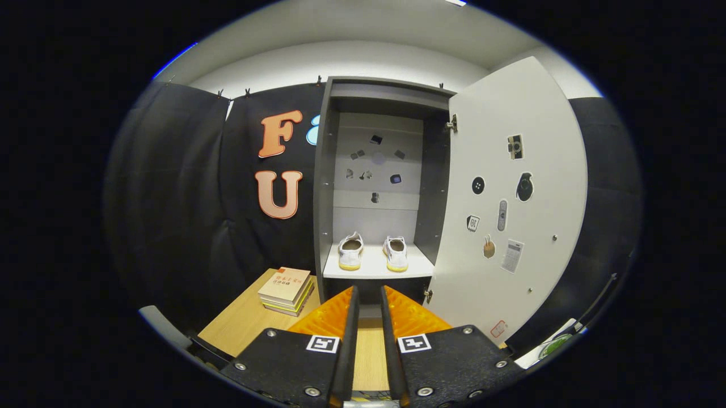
Of the table located at x=241, y=320 and the spot at x=497, y=255, nearest the camera position is the spot at x=497, y=255.
The z-distance from the camera to the spot at x=501, y=168 is 25.6 centimetres.
Relative to the spot at x=300, y=289, the spot at x=240, y=185 is further back by 19.2 centimetres.
